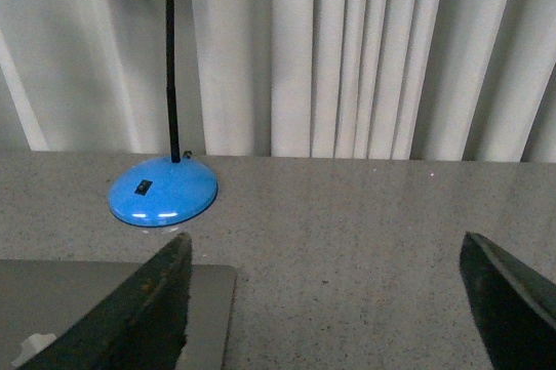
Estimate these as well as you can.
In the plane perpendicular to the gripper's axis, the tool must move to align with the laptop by 26.8 cm to the left and 24.1 cm down.
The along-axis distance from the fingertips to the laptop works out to 18.4 cm.
